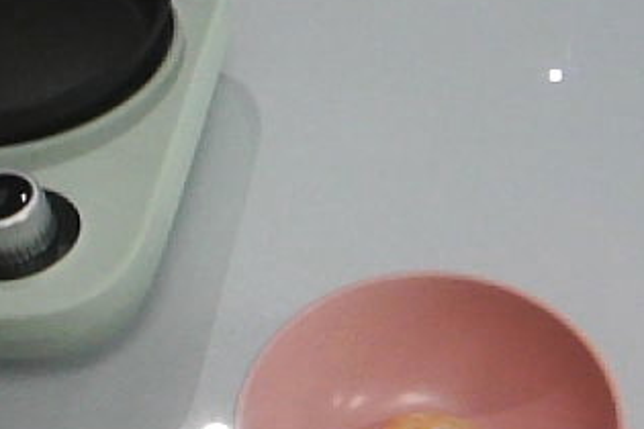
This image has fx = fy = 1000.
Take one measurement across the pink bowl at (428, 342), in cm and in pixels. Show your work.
True size ≈ 13.3 cm
Opposite edges: (238, 427), (617, 401)
Apparent size = √((617 − 238)² + (427 − 401)²) = 380 px
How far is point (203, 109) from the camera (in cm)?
47.6
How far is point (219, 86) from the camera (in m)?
0.55
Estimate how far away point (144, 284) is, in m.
0.41
